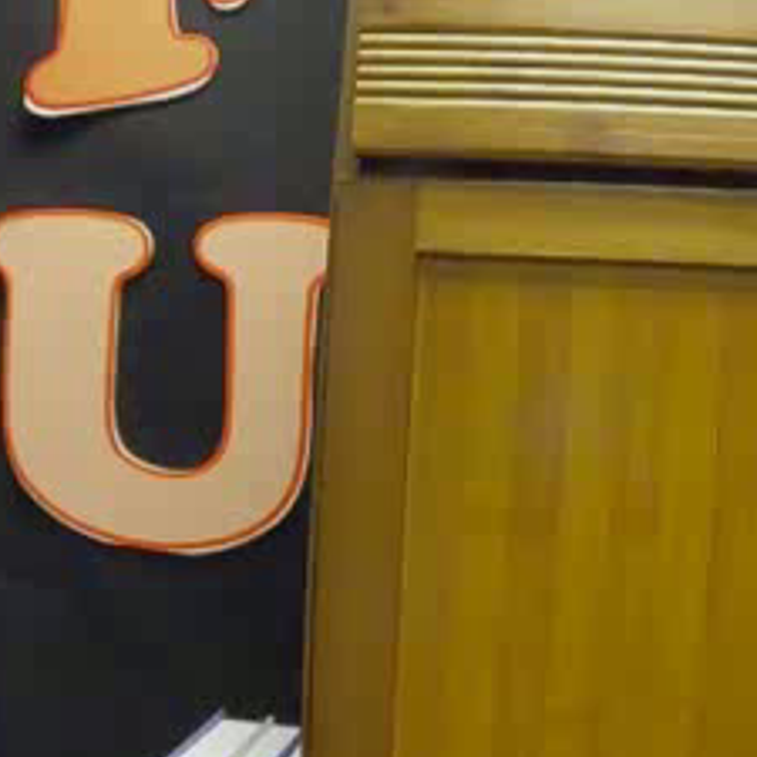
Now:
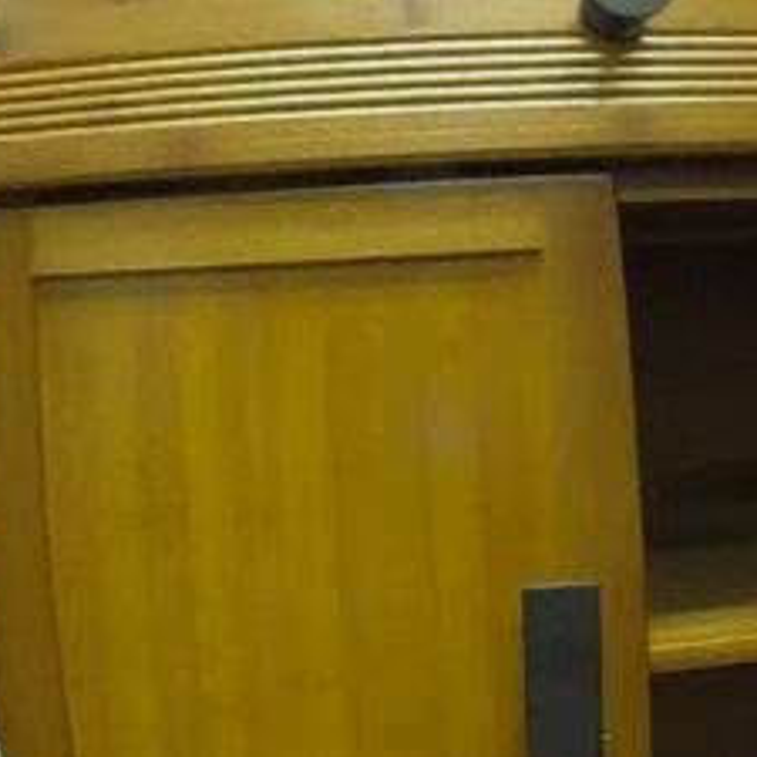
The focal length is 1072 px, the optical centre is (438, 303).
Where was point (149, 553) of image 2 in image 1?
[511, 553]
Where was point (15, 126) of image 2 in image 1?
[404, 89]
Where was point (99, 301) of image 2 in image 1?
[487, 284]
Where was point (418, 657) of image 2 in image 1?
out of view
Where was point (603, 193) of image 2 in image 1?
out of view
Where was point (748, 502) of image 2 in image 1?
out of view
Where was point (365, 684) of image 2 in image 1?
[710, 700]
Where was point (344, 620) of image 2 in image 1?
[703, 634]
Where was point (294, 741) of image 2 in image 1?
[626, 755]
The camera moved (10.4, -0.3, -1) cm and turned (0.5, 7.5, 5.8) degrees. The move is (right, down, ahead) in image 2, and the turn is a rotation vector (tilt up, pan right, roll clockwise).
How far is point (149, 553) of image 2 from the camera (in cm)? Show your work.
Same point in image 1: (511, 553)
Lens distortion: too large to triangulate
Depth by eye ≈ 41.5 cm
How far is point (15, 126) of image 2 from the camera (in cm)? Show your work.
Same point in image 1: (404, 89)
Lens distortion: too large to triangulate
Depth by eye ≈ 42.8 cm
